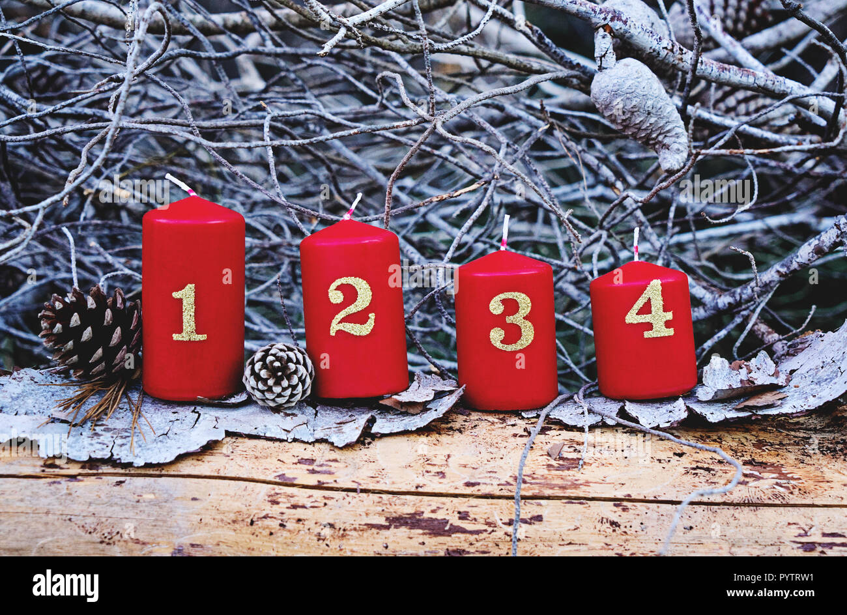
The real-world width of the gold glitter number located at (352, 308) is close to 21 mm.
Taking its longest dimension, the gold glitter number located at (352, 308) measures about 30 mm.
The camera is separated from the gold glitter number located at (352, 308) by 400 mm.
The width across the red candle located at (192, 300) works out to 51 mm.
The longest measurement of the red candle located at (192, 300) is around 106 mm.
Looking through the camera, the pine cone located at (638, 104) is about 405 mm away.
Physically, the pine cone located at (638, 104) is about 83 mm in length.
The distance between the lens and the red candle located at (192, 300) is 395 mm.
